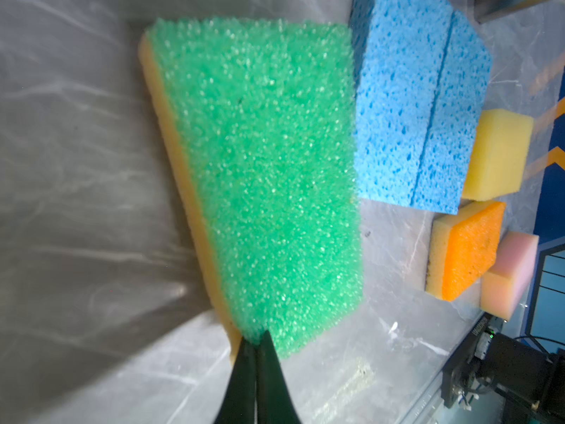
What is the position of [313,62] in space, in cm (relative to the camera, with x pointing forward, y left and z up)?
(8.2, -1.0, 4.8)

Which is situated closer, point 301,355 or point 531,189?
point 301,355

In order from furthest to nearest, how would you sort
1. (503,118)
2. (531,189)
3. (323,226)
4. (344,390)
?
1. (531,189)
2. (503,118)
3. (344,390)
4. (323,226)

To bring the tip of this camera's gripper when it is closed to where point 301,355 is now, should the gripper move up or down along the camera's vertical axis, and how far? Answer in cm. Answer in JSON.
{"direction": "down", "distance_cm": 3.6}

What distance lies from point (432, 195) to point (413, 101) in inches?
2.69

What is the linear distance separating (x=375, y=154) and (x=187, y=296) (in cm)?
11.9

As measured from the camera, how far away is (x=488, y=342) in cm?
37.4

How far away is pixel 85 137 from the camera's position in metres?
0.07

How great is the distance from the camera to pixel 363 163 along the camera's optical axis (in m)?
0.13

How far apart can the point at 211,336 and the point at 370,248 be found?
122mm

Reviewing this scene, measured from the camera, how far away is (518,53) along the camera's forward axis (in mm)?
290

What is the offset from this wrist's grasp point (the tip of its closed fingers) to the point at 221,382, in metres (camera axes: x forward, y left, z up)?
(0.026, 0.020, -0.032)

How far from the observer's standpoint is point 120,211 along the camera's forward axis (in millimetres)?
79

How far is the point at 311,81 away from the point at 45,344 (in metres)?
0.12

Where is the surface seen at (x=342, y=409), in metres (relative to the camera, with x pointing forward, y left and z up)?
(0.198, -0.046, -0.147)

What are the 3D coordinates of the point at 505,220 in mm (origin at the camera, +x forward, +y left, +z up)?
(381, -317, -11)

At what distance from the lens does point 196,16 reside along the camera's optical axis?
0.273ft

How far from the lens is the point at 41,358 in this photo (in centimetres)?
7.2

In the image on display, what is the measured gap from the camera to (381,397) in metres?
0.24

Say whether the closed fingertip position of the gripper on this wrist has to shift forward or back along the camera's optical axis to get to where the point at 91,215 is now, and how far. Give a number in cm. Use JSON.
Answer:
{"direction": "back", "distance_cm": 2.0}

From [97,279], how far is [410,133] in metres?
0.18

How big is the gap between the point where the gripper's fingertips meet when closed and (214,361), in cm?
3.6

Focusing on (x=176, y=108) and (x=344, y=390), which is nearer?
(x=176, y=108)

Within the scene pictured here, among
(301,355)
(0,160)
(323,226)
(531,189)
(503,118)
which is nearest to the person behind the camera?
(0,160)

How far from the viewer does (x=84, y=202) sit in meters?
0.07

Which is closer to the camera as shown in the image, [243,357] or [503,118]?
[243,357]

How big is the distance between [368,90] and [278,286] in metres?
0.10
